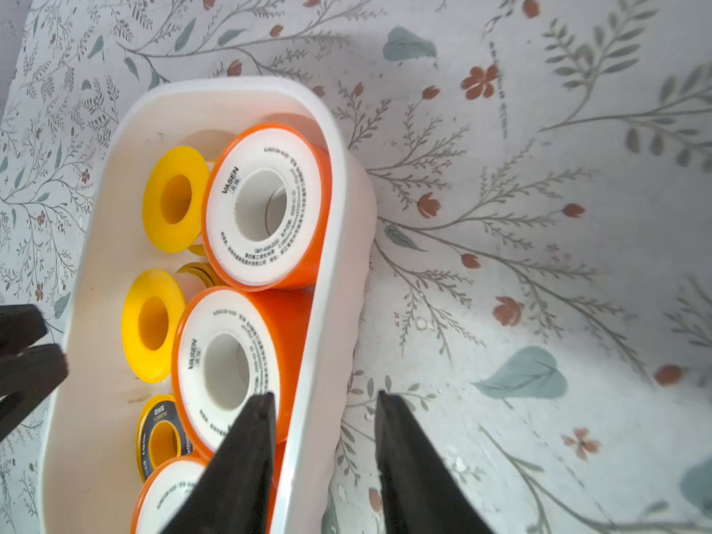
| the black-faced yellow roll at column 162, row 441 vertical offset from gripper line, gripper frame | down 125 millimetres |
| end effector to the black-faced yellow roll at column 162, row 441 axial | 72 millimetres |
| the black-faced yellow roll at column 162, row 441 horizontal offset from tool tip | left 103 millimetres |
